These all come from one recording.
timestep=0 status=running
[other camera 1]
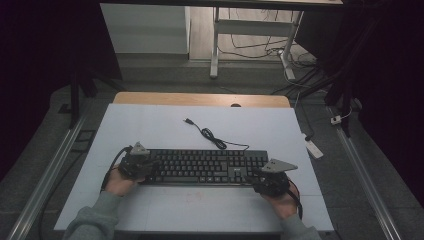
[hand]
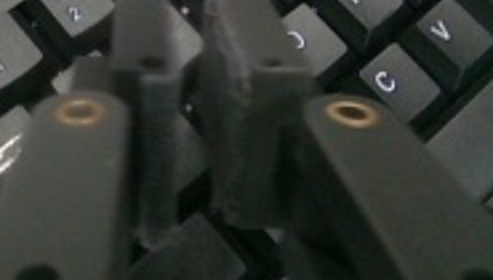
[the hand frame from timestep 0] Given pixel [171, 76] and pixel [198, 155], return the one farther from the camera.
pixel [198, 155]
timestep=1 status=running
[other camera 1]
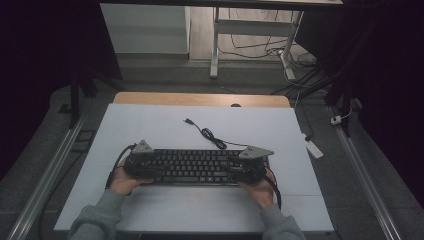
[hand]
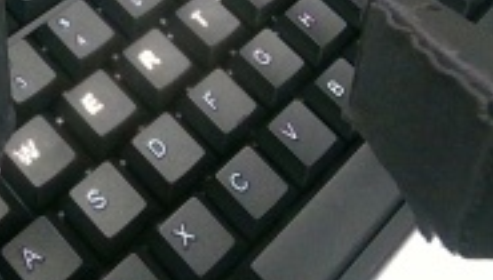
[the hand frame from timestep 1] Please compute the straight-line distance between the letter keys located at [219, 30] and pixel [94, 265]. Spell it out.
sixty-seven millimetres
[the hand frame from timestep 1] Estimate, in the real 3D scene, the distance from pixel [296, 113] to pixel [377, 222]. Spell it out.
thirty-two millimetres
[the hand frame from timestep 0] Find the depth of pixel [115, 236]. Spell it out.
fifty-eight millimetres
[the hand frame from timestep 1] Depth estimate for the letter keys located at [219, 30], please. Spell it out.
one hundred fifty-one millimetres
